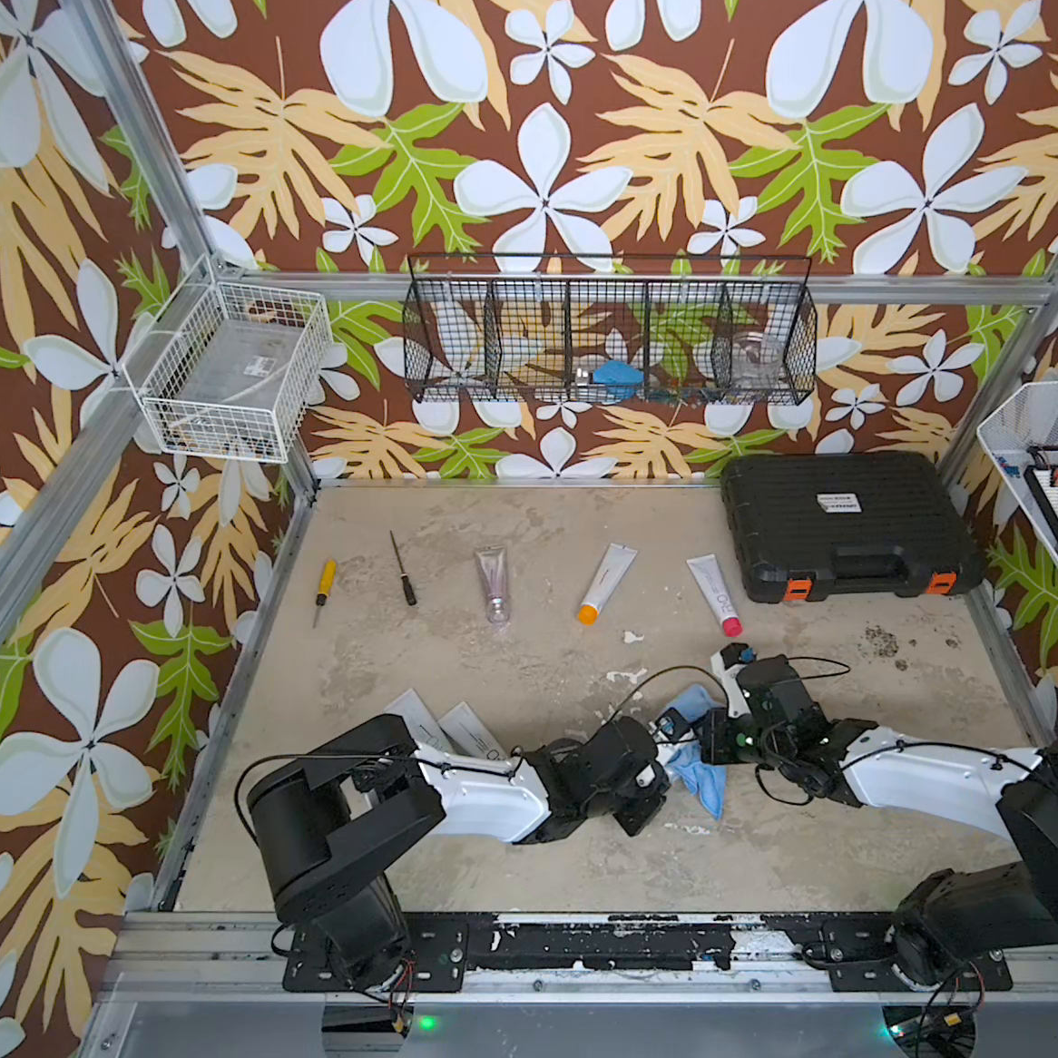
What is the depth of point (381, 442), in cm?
119.7
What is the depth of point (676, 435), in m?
1.186
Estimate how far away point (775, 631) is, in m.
1.037
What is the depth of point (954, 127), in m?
0.803
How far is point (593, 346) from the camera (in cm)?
101.1
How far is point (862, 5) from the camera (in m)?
0.715
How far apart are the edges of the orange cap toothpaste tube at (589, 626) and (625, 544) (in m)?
0.168
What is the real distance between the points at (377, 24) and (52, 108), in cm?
34.3
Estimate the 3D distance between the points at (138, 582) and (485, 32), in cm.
74.9
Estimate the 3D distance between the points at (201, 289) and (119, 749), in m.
0.596
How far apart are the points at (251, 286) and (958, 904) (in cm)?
110.6
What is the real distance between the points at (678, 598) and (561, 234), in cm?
56.5
